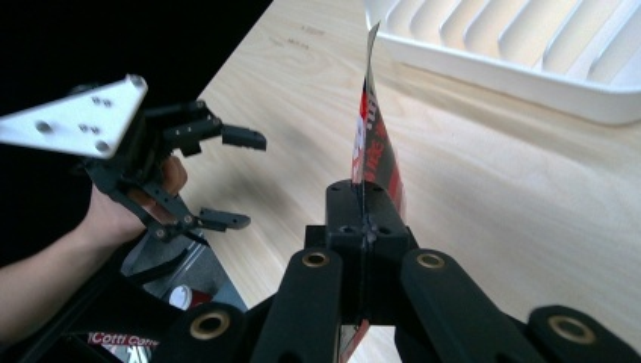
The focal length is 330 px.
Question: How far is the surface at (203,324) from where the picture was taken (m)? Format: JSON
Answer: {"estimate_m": 0.057}

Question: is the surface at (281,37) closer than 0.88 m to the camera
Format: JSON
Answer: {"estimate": true}

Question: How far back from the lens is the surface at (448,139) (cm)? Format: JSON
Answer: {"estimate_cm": 27.4}

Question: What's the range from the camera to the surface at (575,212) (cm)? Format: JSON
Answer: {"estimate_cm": 20.8}

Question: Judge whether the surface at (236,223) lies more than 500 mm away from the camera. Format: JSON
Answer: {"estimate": false}

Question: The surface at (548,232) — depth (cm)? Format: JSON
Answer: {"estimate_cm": 21.2}

